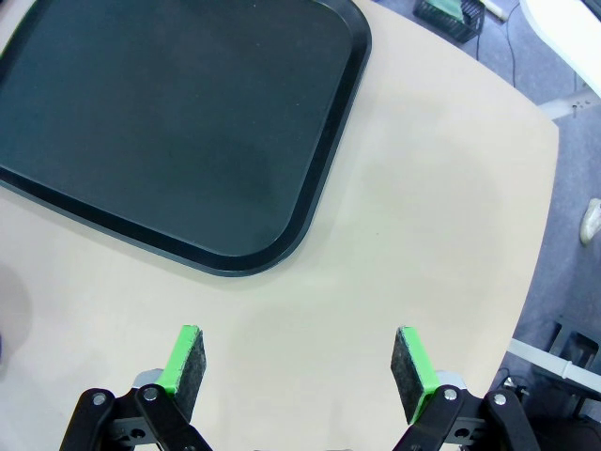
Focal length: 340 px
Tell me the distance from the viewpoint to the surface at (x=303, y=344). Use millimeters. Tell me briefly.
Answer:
Seen from the camera, the surface at (x=303, y=344) lies at a depth of 267 millimeters.
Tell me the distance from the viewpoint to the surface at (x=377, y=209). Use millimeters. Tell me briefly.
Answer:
Seen from the camera, the surface at (x=377, y=209) lies at a depth of 274 millimeters.
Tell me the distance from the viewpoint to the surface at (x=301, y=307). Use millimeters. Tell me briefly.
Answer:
Seen from the camera, the surface at (x=301, y=307) lies at a depth of 266 millimeters.
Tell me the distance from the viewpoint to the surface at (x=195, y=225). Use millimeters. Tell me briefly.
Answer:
Seen from the camera, the surface at (x=195, y=225) lies at a depth of 249 millimeters.
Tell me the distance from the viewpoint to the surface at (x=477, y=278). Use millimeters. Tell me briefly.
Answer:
Seen from the camera, the surface at (x=477, y=278) lies at a depth of 292 millimeters.
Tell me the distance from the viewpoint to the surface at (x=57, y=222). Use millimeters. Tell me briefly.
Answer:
Seen from the camera, the surface at (x=57, y=222) lies at a depth of 233 millimeters.
